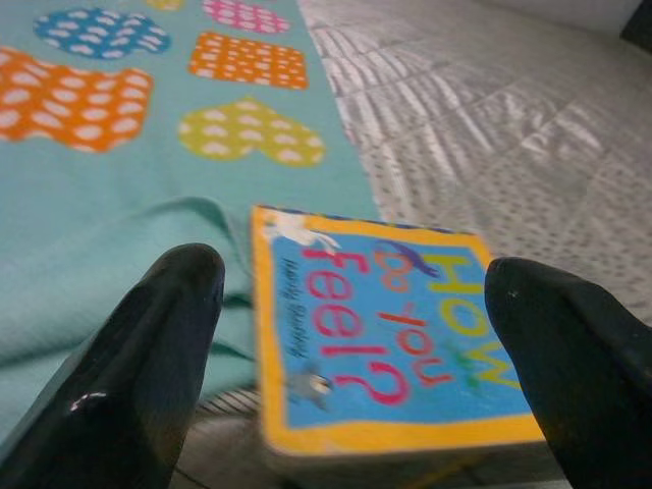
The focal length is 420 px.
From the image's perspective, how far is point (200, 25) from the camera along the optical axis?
550 millimetres

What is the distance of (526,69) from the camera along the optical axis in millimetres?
838

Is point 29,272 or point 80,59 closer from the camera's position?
point 29,272

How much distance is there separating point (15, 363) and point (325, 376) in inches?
5.46

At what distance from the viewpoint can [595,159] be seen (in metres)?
0.556

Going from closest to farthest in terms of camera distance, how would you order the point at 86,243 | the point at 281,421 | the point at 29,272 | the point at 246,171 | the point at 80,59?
the point at 281,421 → the point at 29,272 → the point at 86,243 → the point at 246,171 → the point at 80,59

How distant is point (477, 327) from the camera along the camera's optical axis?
0.259m

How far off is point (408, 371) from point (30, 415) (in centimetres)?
18.9

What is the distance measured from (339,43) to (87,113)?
43.7 centimetres

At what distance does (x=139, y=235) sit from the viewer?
0.240 meters

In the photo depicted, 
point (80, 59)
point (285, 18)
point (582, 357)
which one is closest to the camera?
point (582, 357)

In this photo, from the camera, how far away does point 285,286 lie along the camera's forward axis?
0.238m

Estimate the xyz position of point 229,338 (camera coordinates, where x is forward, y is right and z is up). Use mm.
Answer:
(210, -51, -49)

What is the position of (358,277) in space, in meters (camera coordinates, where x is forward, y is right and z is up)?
(0.262, 0.018, -0.022)

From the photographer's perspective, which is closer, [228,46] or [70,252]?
[70,252]

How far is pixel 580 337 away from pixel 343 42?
2.251 feet

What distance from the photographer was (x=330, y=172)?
0.361 meters

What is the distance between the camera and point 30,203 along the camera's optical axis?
249 mm

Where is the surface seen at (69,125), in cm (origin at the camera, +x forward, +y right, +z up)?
(31.6, -20.1, 9.1)

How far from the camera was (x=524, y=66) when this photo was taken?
2.806 ft

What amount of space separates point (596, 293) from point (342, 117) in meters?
0.412

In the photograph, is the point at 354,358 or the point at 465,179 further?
the point at 465,179

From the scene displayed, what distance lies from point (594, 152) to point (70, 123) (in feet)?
2.064
